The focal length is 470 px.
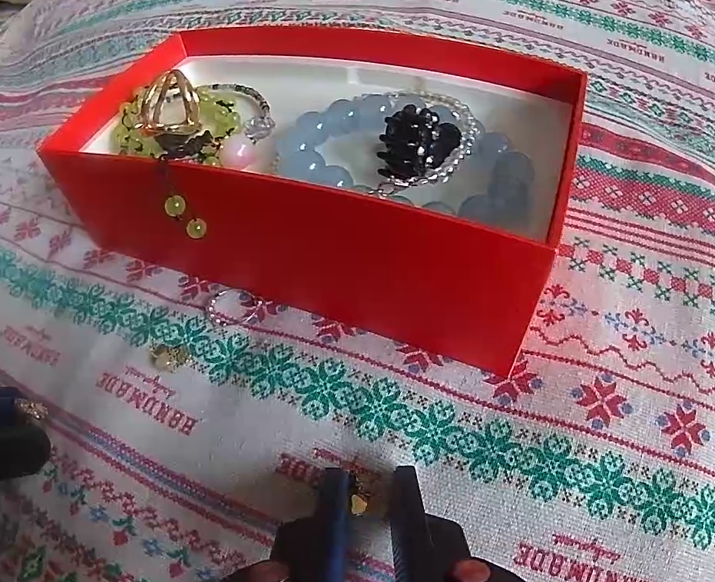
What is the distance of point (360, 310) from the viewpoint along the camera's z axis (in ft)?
0.465

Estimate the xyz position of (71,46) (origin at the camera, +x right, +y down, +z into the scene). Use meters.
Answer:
(-0.251, -0.228, 0.325)

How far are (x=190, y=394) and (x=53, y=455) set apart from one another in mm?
55

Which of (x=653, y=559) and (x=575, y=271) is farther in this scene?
(x=575, y=271)

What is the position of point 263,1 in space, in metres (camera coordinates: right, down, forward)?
(-0.076, -0.237, 0.327)

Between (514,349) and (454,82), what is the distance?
0.099 m

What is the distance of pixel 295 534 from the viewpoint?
0.282 feet

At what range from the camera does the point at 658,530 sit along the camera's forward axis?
99mm

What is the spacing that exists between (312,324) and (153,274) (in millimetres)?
73

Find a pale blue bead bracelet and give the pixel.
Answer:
(337,151)

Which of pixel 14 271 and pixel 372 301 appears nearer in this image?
pixel 372 301

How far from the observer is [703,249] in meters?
0.151

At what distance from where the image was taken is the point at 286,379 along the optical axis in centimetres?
14.1

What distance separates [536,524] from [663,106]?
24.3 centimetres

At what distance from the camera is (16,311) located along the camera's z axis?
16.9 cm

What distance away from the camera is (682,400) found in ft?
0.389

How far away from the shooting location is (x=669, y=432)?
11.4 centimetres

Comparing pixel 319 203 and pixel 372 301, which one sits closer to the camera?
pixel 319 203
